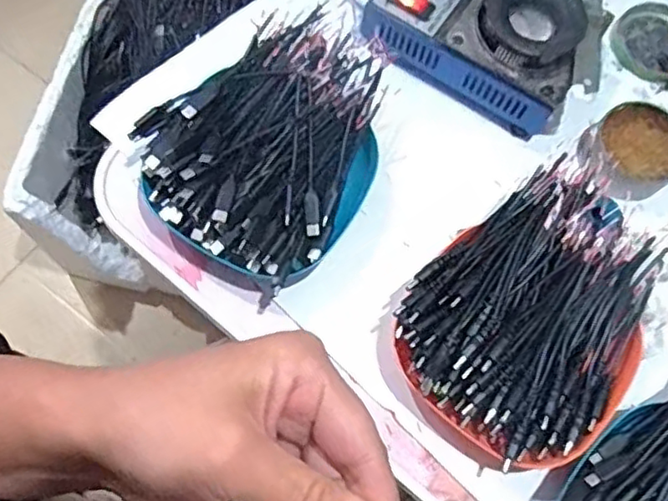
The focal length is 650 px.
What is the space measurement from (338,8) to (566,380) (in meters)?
0.28

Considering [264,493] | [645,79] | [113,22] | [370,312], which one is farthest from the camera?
[113,22]

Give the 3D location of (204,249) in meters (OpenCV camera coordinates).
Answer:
(-0.081, 0.000, 0.404)

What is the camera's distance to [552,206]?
413 mm

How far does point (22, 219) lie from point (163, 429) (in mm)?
627

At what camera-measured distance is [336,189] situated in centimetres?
42.6

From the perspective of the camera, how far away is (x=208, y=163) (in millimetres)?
394

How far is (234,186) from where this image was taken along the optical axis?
401 millimetres

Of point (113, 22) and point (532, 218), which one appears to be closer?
point (532, 218)

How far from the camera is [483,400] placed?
0.38 meters

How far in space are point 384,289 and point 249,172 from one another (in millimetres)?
118

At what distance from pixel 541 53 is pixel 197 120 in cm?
23.5

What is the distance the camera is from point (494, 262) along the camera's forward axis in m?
0.40

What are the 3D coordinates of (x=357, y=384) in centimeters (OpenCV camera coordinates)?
(1.4, 8.6, 41.3)

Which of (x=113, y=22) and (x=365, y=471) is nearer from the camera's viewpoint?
(x=365, y=471)

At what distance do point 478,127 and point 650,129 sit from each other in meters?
0.12

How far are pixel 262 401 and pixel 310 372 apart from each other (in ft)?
0.06

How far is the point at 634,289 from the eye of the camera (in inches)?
16.36

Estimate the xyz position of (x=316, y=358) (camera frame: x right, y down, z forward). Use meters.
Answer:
(-0.006, 0.039, 0.229)

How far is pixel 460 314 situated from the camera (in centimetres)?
38.4

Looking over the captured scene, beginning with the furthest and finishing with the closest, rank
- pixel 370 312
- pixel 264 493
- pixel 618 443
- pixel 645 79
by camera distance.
pixel 645 79 → pixel 370 312 → pixel 618 443 → pixel 264 493

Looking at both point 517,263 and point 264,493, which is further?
point 517,263

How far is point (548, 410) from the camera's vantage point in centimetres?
38.0
